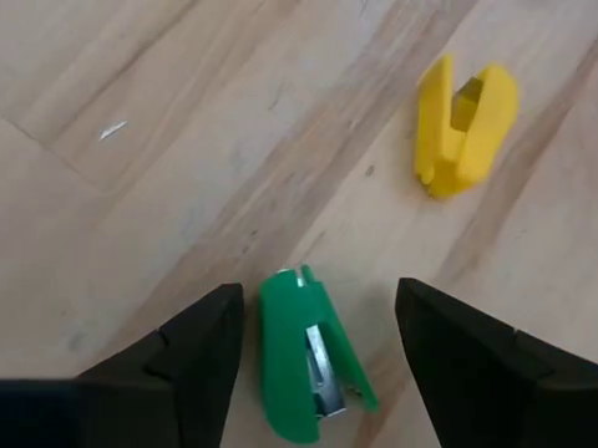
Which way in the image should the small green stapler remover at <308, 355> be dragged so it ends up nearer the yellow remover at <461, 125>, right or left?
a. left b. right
b
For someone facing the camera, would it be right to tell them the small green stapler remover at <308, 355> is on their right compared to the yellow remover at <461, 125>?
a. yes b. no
a
